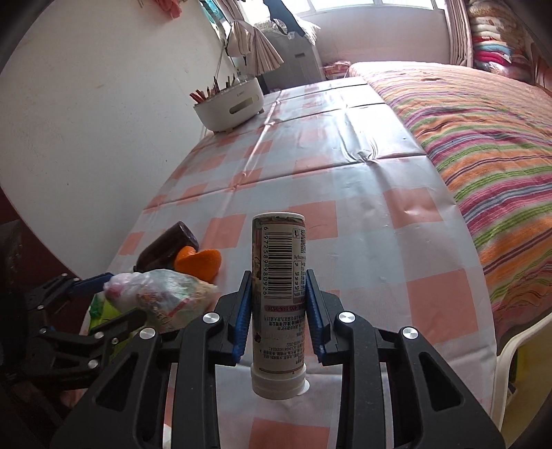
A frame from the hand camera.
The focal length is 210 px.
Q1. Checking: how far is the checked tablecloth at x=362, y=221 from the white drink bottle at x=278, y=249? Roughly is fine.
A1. ~0.13 m

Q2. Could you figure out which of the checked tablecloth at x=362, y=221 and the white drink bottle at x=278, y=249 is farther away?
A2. The checked tablecloth lies farther out.

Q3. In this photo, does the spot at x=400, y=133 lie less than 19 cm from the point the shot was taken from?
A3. No.

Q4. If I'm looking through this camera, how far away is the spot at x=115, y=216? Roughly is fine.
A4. The depth is 0.53 m.

